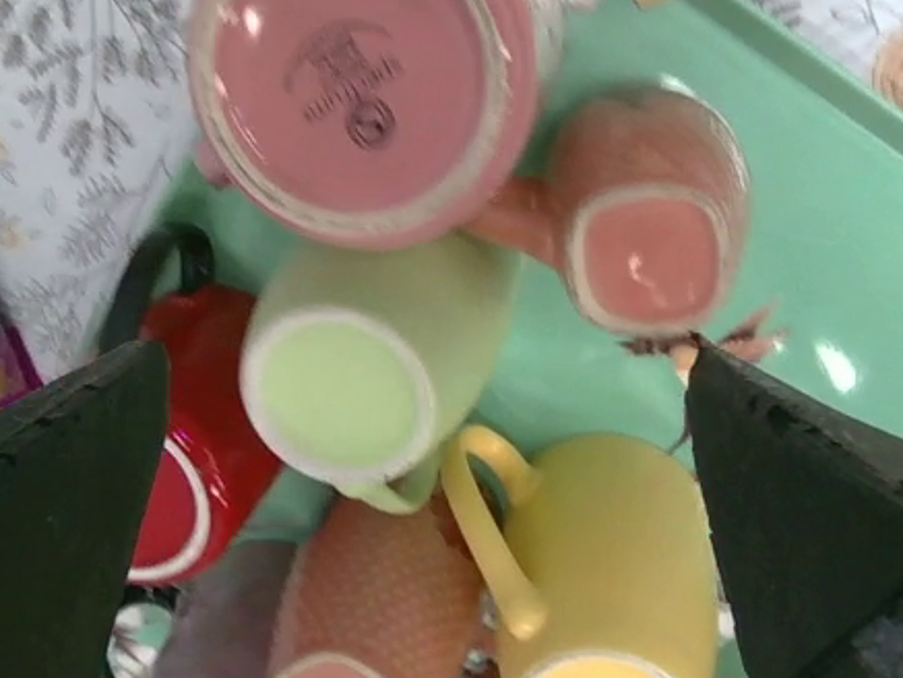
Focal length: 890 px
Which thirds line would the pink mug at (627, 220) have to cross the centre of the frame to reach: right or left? left
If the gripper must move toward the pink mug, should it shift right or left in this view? right
